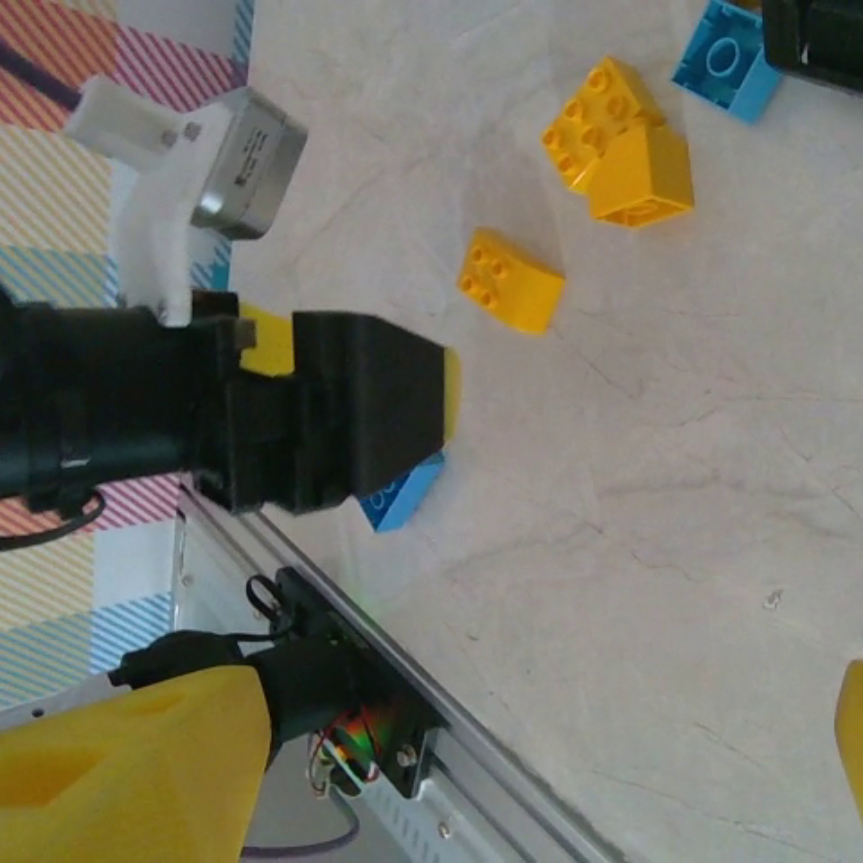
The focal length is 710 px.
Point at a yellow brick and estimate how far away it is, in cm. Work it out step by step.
Pixel: (504, 279)
Edge pixels: (467, 255), (552, 312)
Apparent size = sqrt((552 - 467)**2 + (312 - 255)**2) = 102 px
Actual size ~ 5.3 cm
Depth = focal length * actual size / apparent size = 710 * 5.3 / 102 = 36.9 cm
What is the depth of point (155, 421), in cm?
21.5
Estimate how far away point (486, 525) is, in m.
0.398
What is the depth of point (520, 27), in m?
0.352
